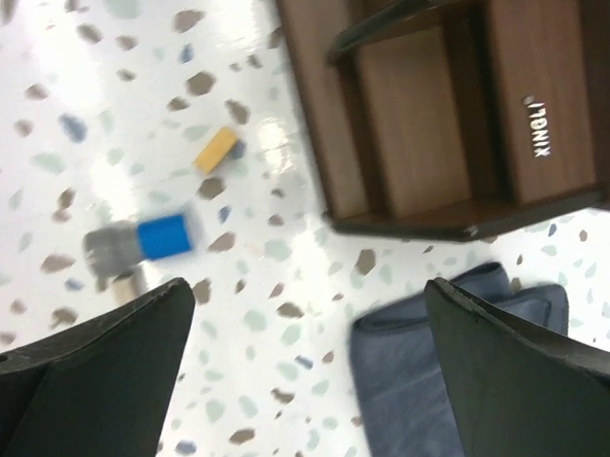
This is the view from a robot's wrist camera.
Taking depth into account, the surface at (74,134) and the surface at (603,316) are 46.1 cm apart.
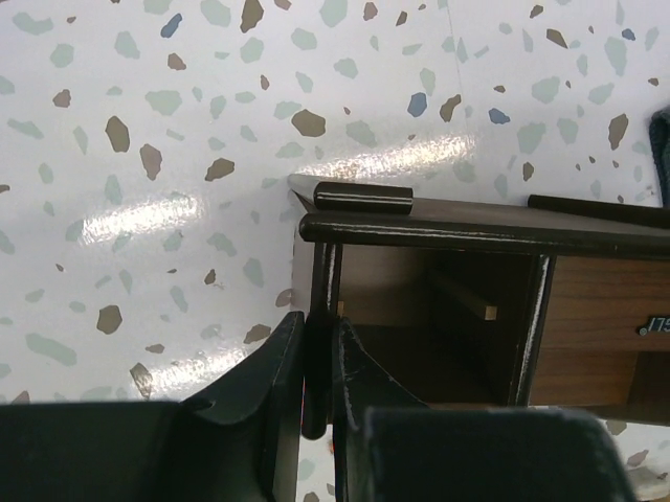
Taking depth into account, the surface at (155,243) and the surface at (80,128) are 7.8 cm apart.
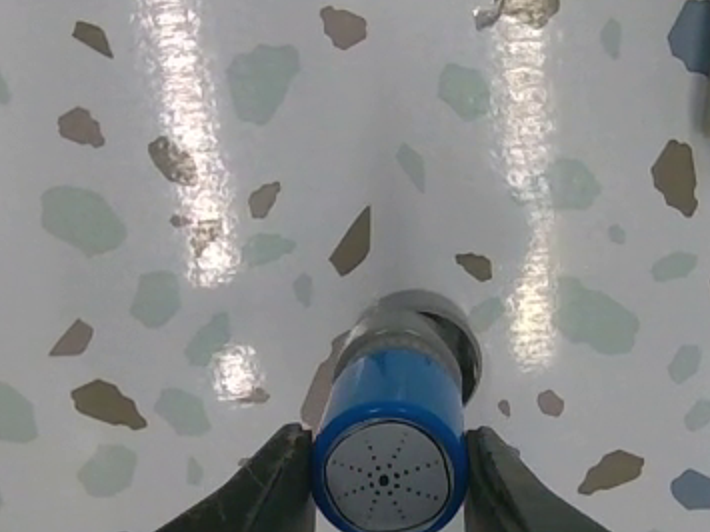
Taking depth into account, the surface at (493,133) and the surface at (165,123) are 7.8 cm apart.
